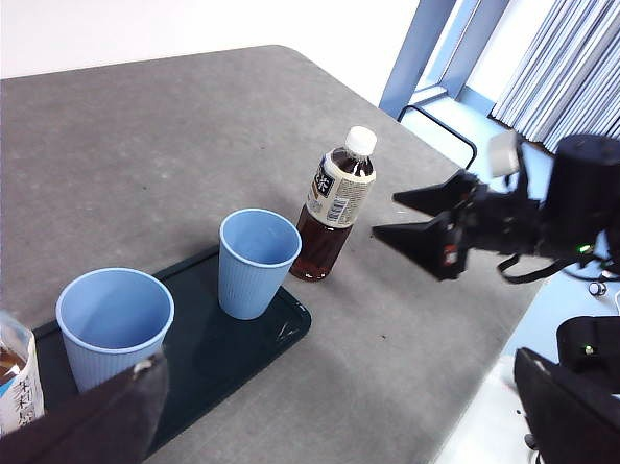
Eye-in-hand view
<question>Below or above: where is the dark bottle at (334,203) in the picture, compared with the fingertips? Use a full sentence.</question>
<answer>In the picture, the dark bottle at (334,203) is above the fingertips.</answer>
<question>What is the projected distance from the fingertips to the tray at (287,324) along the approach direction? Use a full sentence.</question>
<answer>Counting only the direction the gripper points, the tray at (287,324) is ahead of the jaw tips by 39 centimeters.</answer>
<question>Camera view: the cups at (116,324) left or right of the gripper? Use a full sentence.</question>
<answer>To grasp the cups at (116,324), the jaws have to slide left.</answer>
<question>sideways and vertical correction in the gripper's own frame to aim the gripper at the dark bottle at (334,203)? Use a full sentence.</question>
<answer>Aligning the claw with the dark bottle at (334,203) in the gripper frame takes 1 centimeter left and 7 centimeters down.</answer>
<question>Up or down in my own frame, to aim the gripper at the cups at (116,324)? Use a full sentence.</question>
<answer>To aim directly at the cups at (116,324), the end effector must shift, in its own frame, down.</answer>
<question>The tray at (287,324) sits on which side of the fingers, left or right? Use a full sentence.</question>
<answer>To center on the tray at (287,324), the arm must translate left.</answer>
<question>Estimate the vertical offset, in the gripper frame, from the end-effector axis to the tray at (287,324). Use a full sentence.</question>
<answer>In the gripper frame, the vertical correction needed to align with the tray at (287,324) is 21 centimeters down.</answer>
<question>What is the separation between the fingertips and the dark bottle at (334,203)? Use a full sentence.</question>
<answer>The separation between the fingertips and the dark bottle at (334,203) measures 43 centimeters.</answer>
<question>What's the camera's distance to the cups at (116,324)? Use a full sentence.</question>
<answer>Judging by eye, the cups at (116,324) are 43 centimeters from the camera.</answer>
